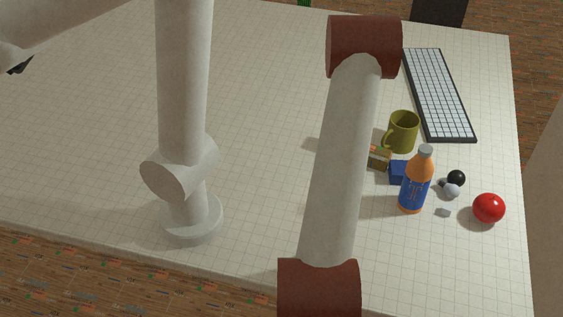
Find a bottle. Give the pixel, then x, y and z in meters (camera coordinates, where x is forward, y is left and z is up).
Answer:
(416, 180), at (1.077, -0.287, -0.048)

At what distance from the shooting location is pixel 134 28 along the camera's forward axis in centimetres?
171.3

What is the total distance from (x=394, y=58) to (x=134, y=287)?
5.173 feet

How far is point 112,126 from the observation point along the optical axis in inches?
53.45

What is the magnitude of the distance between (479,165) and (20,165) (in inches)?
45.09

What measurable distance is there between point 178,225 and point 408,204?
508 millimetres

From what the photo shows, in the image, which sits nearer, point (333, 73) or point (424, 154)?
point (333, 73)

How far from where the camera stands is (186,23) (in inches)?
27.78

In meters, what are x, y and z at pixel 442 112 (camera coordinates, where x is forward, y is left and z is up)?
(1.388, -0.443, 0.127)

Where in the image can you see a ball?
(456, 177)

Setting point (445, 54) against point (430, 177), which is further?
point (445, 54)

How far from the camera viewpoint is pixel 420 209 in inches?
45.49

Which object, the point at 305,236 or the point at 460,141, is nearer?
the point at 305,236

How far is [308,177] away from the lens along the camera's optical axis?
1.234 m

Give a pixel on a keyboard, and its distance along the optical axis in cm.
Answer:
[437, 97], 143.3 cm

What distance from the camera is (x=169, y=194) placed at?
38.68 inches

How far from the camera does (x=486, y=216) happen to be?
110.0cm

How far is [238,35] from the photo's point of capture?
168.9 cm

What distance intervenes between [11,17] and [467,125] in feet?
3.560

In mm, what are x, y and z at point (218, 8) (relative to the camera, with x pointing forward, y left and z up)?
(1816, 227, 539)
